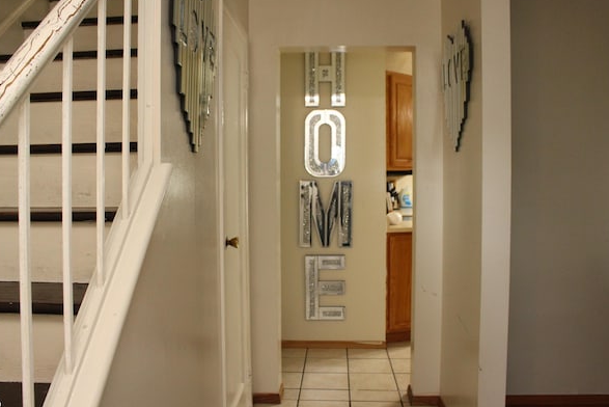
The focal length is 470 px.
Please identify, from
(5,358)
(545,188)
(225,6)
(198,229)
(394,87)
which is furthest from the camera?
(394,87)

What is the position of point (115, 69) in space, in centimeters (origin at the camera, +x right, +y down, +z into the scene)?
(-77, -54, 189)

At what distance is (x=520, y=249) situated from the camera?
2.73 m

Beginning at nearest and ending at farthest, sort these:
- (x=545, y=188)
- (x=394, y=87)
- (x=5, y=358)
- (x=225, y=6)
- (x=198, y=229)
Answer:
(x=5, y=358) < (x=198, y=229) < (x=225, y=6) < (x=545, y=188) < (x=394, y=87)

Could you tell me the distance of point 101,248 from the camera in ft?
3.38

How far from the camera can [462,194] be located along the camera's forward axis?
2376mm

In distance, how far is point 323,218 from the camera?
3742mm

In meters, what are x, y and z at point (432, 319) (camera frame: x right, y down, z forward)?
(0.77, 0.70, 2.83)

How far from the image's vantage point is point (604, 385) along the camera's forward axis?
273 centimetres

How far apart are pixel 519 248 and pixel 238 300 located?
5.39 ft

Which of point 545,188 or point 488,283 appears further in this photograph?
point 545,188

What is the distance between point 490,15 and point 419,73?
772 millimetres

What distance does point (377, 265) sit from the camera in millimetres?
3794

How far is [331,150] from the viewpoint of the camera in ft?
12.2

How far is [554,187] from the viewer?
272cm

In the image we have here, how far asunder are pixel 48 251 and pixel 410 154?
3.36m

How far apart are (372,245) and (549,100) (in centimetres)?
167

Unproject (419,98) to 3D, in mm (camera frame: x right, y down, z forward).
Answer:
(683, -625, 2769)

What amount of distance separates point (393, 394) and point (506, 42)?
2.17 metres

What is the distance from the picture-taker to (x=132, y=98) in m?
1.76

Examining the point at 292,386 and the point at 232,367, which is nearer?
the point at 232,367

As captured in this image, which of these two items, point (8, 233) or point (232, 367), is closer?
point (8, 233)

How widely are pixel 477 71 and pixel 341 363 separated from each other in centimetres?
232
